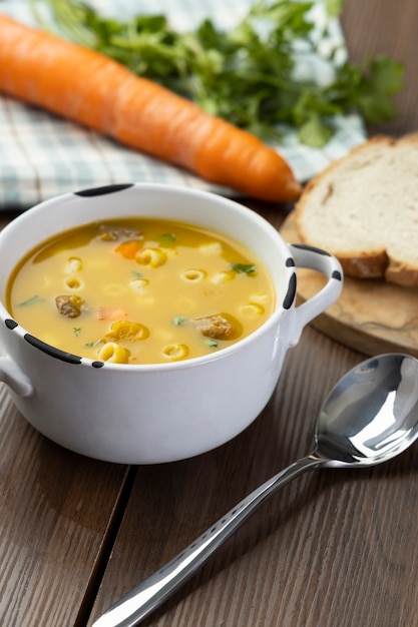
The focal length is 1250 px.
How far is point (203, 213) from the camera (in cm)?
50.8
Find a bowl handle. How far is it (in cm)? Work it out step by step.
Location: (324, 293)
Opposite edges: (297, 343), (321, 249)
Apparent size = √((321 - 297)² + (343 - 249)²) = 97 px
Physical size ≈ 3.7 cm
Depth = focal length × physical size / apparent size = 1250 × 3.7 / 97 = 47.7 cm
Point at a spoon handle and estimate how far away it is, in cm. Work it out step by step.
Location: (195, 554)
Opposite edges: (93, 626), (314, 454)
Apparent size = √((314 - 93)² + (626 - 454)²) = 280 px
Physical size ≈ 9.4 cm
Depth = focal length × physical size / apparent size = 1250 × 9.4 / 280 = 42.0 cm
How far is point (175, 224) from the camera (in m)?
0.513
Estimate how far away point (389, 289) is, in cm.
56.0
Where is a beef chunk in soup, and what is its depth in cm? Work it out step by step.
Location: (215, 327)
Opposite edges: (191, 321), (234, 332)
Apparent size = √((234 - 191)² + (332 - 321)²) = 44 px
Physical size ≈ 1.6 cm
Depth = focal length × physical size / apparent size = 1250 × 1.6 / 44 = 45.5 cm
